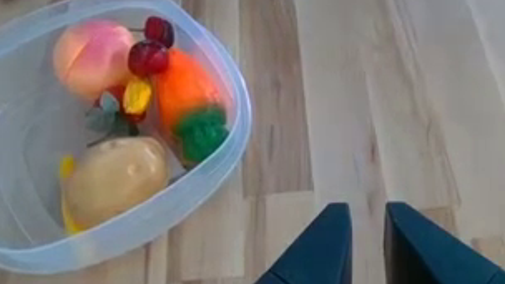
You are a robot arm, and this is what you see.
The peach-pink ball at (92, 57) measures 4.6 cm across.
The tan ball at (118, 178) has a depth from the camera of 28.5 cm.
Measured from the camera, the orange carrot is 32.7 cm away.
The distance between the lens and the peach-pink ball at (92, 57) is 33.1 cm.
